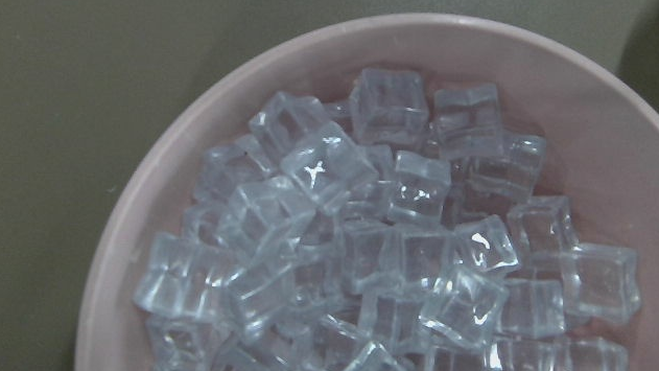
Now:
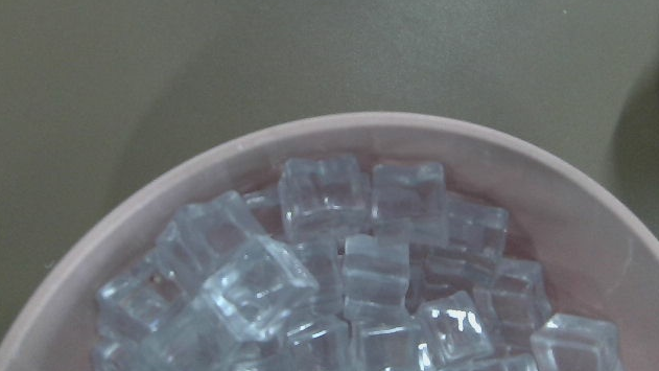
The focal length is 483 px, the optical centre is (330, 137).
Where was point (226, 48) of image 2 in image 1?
out of view
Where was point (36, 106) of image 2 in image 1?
[97, 52]
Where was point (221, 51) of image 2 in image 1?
[255, 0]
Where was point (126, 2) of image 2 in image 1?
out of view
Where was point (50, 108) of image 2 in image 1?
[109, 54]
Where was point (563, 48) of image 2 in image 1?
out of view
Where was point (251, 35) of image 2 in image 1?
out of view
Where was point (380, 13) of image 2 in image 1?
out of view
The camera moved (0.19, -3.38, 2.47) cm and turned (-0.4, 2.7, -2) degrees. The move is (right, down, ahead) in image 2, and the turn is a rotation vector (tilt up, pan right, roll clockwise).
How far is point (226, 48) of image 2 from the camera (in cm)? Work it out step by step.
Same point in image 1: out of view, so can't triangulate
Depth by eye: about 21.9 cm
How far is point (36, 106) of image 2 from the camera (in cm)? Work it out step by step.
Same point in image 1: (97, 52)
Lens distortion: small
Without the rotation = (97, 52) rotated by (0.4, -2.7, 2) degrees = (71, 38)
Parallax in y = 38 - 106 = -68 px
Pixels from centre = 38 - 137 = -99 px
Depth = (focal length * move down - pixels from centre * move ahead) / parallax = (483 * (-3.38) - (-99) * 2.47) / (-68) = (-1632.54 - (-244.53)) / (-68) = -1388.01 / (-68) = 20.4 cm
